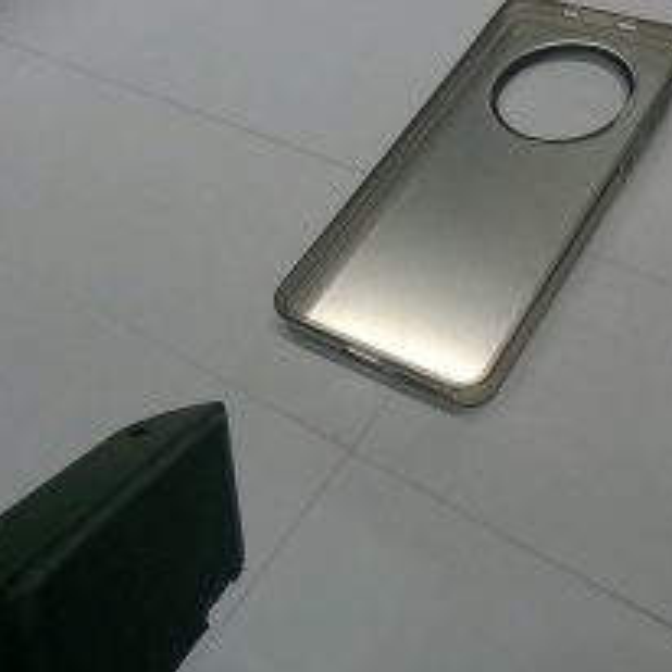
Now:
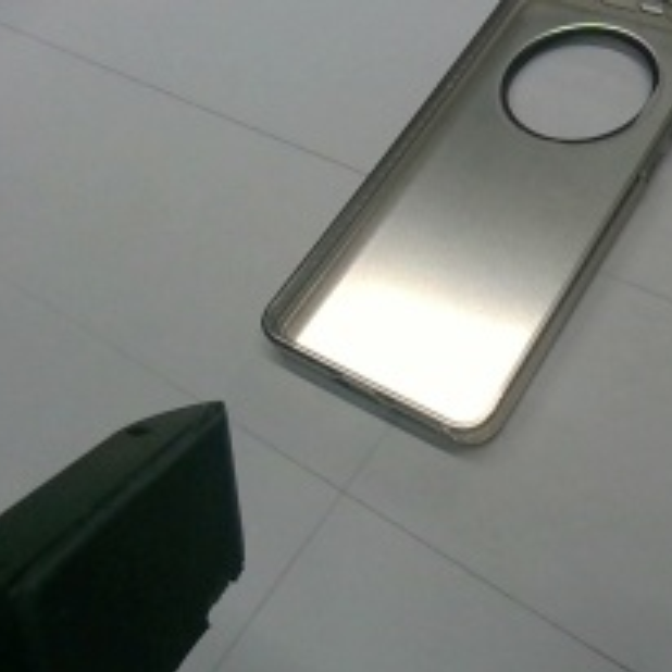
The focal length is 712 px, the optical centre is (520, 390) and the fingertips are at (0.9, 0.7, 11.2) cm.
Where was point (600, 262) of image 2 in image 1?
[583, 245]
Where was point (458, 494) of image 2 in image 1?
[458, 449]
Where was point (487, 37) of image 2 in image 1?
[478, 52]
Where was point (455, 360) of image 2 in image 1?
[451, 330]
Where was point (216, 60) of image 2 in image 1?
[227, 76]
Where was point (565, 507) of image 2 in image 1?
[557, 457]
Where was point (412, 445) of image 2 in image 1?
[414, 407]
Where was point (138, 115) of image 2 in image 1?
[153, 125]
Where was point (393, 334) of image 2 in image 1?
[395, 309]
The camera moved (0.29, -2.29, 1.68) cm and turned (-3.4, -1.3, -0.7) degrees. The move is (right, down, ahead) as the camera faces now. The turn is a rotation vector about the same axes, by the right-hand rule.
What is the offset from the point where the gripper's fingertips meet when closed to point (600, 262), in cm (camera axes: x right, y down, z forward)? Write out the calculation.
Match in image 1: (583, 245)
Lens distortion: small
Corrected for the turn = (583, 245) rotated by (3.4, 1.3, 0.7) degrees = (602, 201)
Parallax in y = 201 - 262 = -61 px
Pixels from centre = 201 - 390 = -189 px
Depth = (focal length * move down - pixels from centre * move ahead) / parallax = (712 * (-2.29) - (-189) * 1.68) / (-61) = (-1630.48 - (-317.52)) / (-61) = -1312.96 / (-61) = 21.5 cm
Right of the camera = (x - centre x) * depth / focal length = (600 - 520) * 21.5 / 712 = 2.4 cm
Down from the camera = (y - centre y) * depth / focal length = (262 - 390) * 21.5 / 712 = -3.9 cm
From the fingertips = (right, down, depth) - fingertips = (2.4, -3.9, 21.5) - (0.9, 0.7, 11.2) = (1.5, -4.6, 10.3) cm
Is that point where the fingertips would close? no
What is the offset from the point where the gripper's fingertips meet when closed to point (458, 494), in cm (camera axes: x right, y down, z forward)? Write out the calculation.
Match in image 1: (458, 449)
Lens distortion: small
Corrected for the turn = (458, 449) rotated by (3.4, 1.3, 0.7) degrees = (474, 406)
Parallax in y = 406 - 494 = -88 px
Pixels from centre = 406 - 390 = 16 px
Depth = (focal length * move down - pixels from centre * move ahead) / parallax = (712 * (-2.29) - 16 * 1.68) / (-88) = (-1630.48 - 26.88) / (-88) = -1657.36 / (-88) = 18.8 cm
Right of the camera = (x - centre x) * depth / focal length = (458 - 520) * 18.8 / 712 = -1.6 cm
Down from the camera = (y - centre y) * depth / focal length = (494 - 390) * 18.8 / 712 = 2.7 cm
From the fingertips = (right, down, depth) - fingertips = (-1.6, 2.7, 18.8) - (0.9, 0.7, 11.2) = (-2.5, 2.0, 7.6) cm
Is that point where the fingertips would close? no
